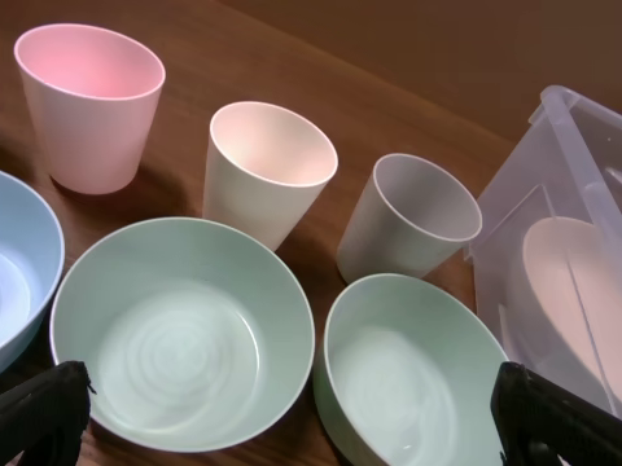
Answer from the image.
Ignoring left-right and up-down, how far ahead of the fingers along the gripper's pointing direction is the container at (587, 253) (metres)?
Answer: About 0.134 metres.
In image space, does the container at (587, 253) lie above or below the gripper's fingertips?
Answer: In the picture, the container at (587, 253) is above the gripper's fingertips.
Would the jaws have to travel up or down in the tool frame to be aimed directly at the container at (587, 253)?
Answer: The gripper should go down.
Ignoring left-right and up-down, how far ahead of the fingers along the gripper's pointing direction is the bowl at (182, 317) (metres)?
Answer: About 0.125 metres.
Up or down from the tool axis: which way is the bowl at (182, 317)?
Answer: Shift down.
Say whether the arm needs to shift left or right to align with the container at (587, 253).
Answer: Right, as far as I can tell.
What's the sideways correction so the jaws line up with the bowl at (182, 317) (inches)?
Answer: 2.5 inches to the left or so.
